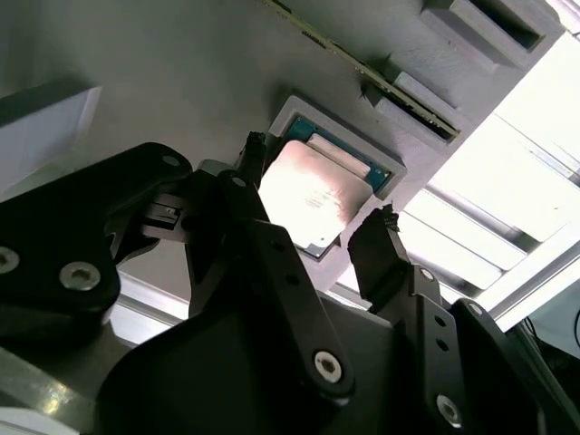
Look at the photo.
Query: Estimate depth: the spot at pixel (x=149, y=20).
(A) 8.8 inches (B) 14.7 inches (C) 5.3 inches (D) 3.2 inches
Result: C
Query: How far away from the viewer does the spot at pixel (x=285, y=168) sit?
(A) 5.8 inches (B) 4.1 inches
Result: A
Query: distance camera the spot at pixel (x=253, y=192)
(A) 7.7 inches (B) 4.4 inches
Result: B
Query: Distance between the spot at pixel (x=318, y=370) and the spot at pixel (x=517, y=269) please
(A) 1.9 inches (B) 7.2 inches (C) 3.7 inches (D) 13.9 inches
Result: B
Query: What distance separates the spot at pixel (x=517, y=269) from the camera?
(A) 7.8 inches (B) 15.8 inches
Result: A
